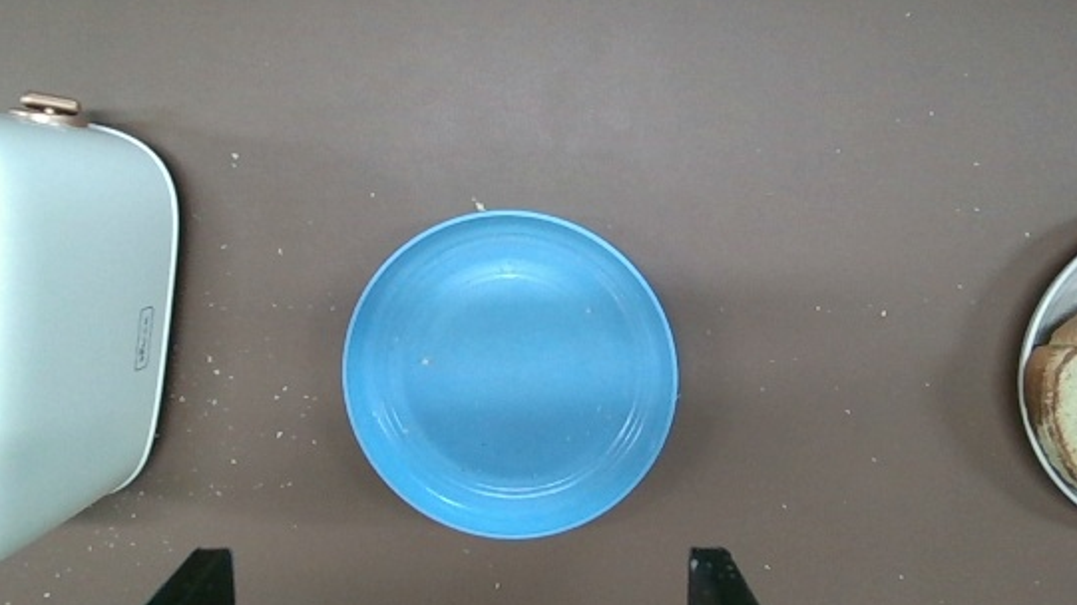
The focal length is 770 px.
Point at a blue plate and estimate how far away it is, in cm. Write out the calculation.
Location: (512, 363)
Edges: (343, 375), (675, 375)
Size in pixels = 675 - 343 = 332 px
Physical size ≈ 19.7 cm
Depth = focal length * physical size / size in pixels = 770 * 19.7 / 332 = 45.7 cm
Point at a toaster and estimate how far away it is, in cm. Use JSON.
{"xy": [24, 223], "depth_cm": 33.7}
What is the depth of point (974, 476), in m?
0.471
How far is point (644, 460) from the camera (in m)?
0.456
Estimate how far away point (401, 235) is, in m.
0.475
